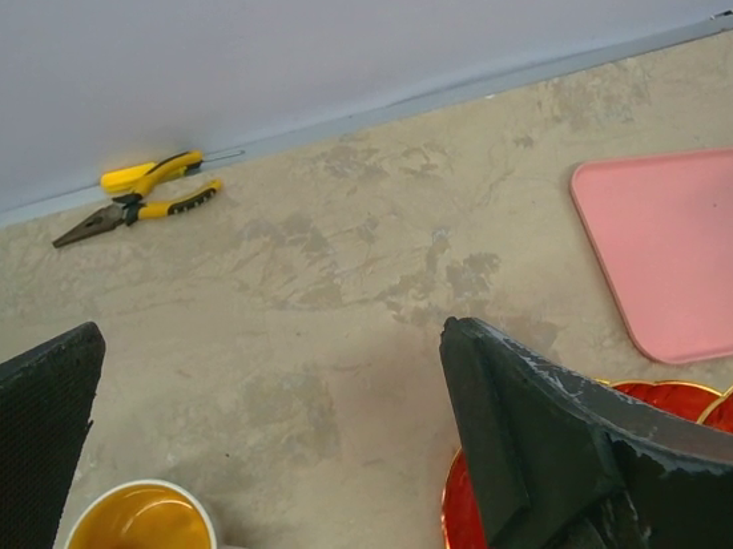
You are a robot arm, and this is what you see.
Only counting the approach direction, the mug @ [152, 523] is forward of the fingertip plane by 2 in.
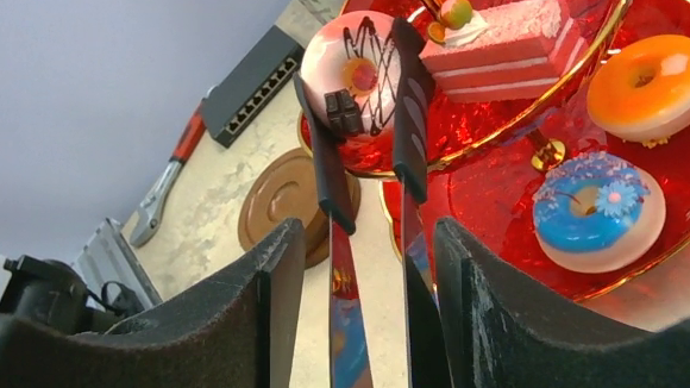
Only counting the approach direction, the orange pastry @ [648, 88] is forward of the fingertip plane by 4 in.
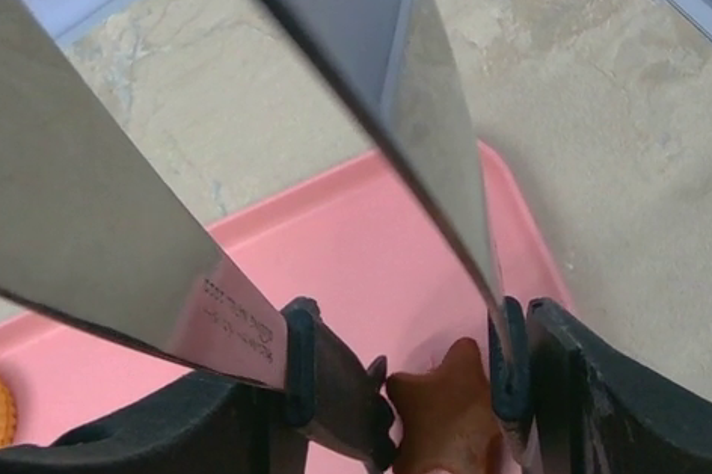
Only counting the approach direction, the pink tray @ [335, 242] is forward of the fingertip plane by 3 in.
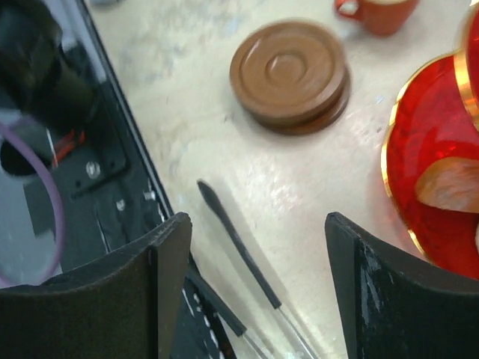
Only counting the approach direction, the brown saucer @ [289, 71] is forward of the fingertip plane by 8 in.
